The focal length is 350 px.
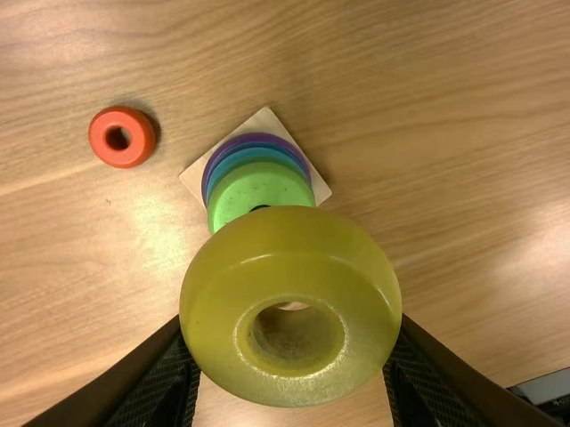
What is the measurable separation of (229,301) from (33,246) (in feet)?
0.913

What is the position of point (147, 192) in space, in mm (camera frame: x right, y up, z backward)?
(-110, 15, -271)

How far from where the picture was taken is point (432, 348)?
0.220 feet

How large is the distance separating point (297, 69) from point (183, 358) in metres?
0.238

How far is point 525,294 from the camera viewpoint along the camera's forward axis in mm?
344

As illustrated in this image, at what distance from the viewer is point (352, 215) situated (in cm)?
29.8

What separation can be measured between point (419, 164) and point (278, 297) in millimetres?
260

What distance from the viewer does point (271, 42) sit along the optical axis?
25.3 centimetres

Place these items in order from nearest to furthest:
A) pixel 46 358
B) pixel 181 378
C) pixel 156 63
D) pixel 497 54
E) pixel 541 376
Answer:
pixel 181 378, pixel 156 63, pixel 497 54, pixel 46 358, pixel 541 376

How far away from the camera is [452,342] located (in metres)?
0.348

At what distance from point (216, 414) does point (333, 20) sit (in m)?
0.362

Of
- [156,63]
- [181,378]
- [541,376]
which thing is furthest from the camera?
[541,376]

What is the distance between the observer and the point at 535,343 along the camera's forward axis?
1.193ft

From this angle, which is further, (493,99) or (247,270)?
(493,99)

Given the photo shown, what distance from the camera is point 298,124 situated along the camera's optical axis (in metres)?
0.272

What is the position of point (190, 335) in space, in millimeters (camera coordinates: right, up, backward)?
(-21, -26, -73)

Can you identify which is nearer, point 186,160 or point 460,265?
point 186,160

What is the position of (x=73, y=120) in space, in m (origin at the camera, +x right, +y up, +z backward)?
(-0.156, 0.066, -0.250)

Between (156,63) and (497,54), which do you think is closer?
(156,63)

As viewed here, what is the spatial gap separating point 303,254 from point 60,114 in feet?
0.853

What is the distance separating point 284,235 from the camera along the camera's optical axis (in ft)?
0.222

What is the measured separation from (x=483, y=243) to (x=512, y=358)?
0.476 feet

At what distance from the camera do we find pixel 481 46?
0.273 meters
